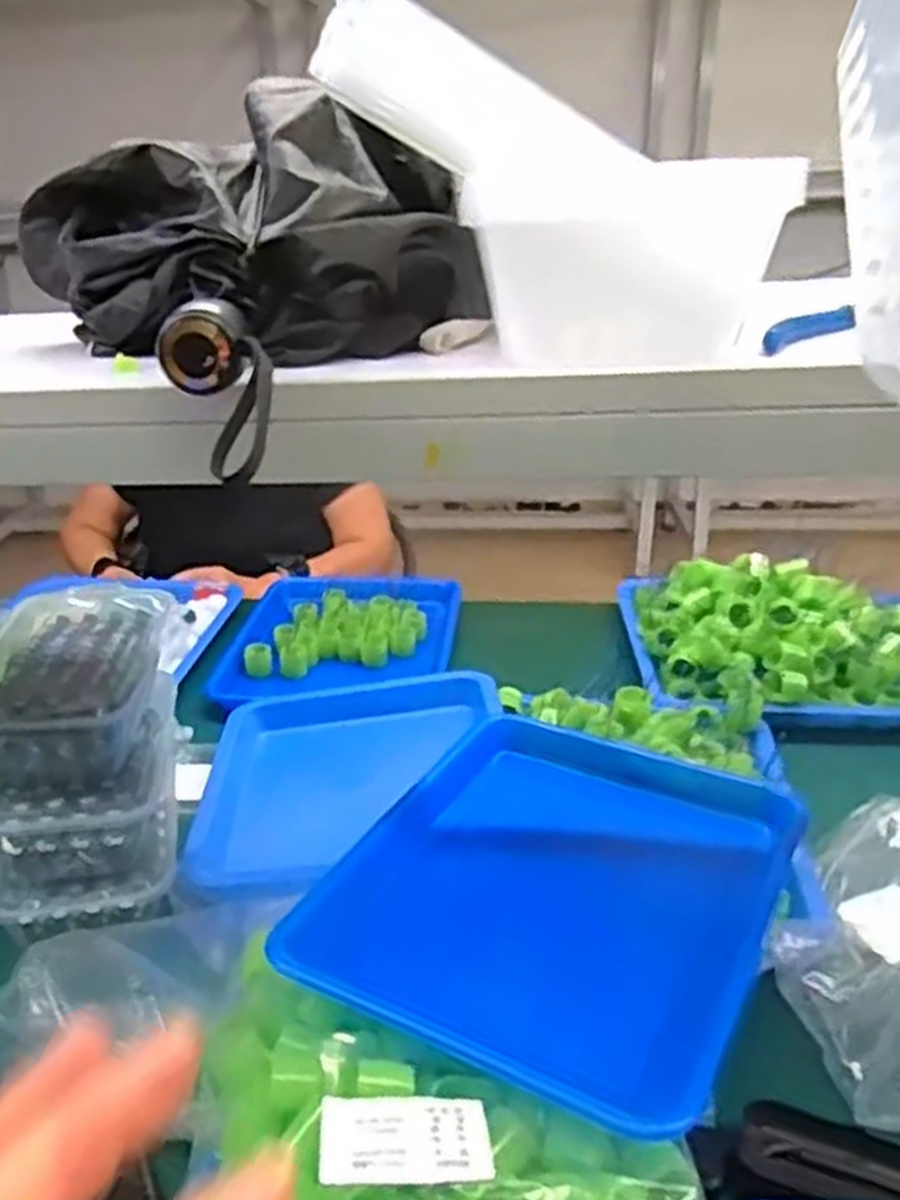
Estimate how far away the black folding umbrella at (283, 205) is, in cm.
51.3
